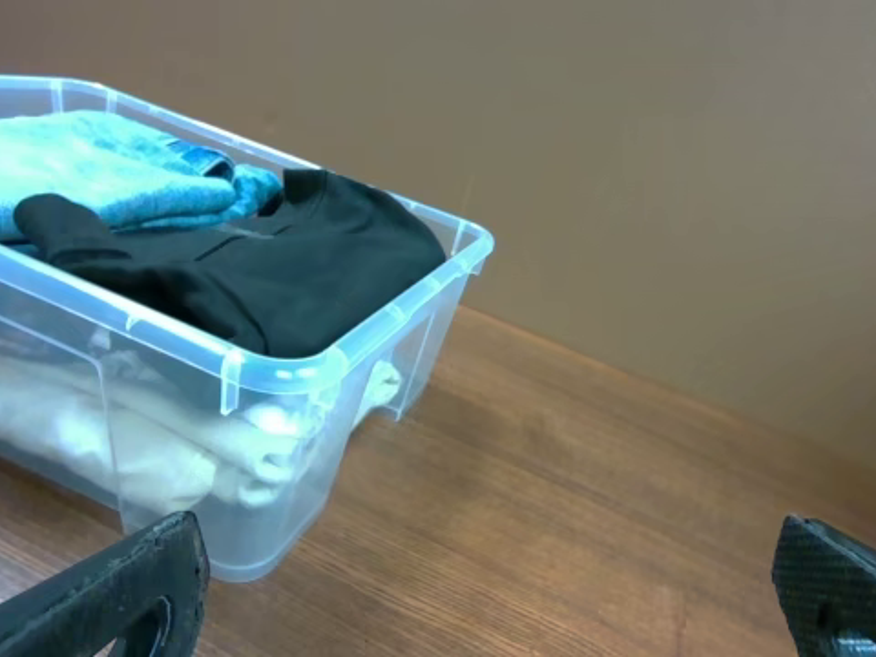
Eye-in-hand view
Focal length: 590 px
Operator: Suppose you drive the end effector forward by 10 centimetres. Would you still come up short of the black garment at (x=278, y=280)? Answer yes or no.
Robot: yes
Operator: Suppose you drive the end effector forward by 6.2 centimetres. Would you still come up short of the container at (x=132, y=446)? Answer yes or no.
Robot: yes
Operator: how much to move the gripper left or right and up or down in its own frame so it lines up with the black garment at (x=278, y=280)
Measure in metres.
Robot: Shift 0.121 metres left and 0.036 metres down.
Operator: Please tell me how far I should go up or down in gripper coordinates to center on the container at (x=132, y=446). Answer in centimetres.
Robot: It's 8.9 centimetres down.
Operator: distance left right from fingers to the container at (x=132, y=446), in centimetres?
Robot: About 17.1 centimetres left, I think.
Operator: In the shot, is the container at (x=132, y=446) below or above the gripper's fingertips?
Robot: The container at (x=132, y=446) appears above the gripper's fingertips in the shot.
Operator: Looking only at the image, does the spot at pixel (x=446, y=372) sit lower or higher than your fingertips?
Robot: The spot at pixel (x=446, y=372) is higher in the image.
